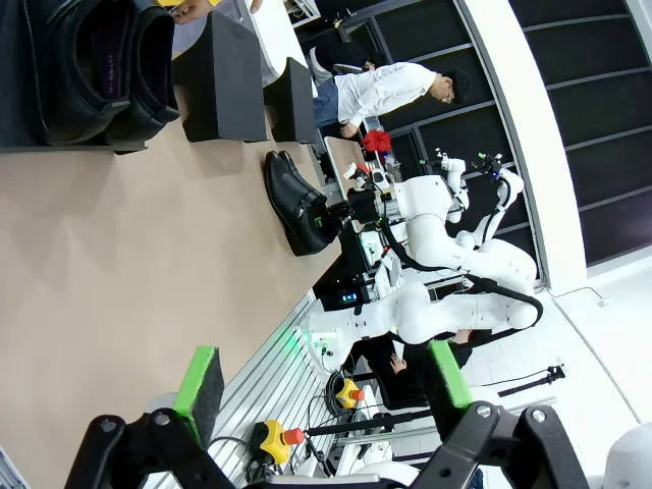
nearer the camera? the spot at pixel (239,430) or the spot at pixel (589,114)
The spot at pixel (239,430).
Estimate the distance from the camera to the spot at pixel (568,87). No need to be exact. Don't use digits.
Three hundred twenty-six centimetres.
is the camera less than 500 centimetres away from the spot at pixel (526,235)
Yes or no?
Yes.
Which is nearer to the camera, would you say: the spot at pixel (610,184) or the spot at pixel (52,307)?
The spot at pixel (52,307).
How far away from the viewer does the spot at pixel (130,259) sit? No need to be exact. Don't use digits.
Forty-two centimetres.
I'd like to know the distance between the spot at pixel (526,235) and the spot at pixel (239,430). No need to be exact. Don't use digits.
Four hundred twenty-four centimetres.
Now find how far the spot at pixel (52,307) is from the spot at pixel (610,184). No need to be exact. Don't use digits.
Four hundred eighty-four centimetres.
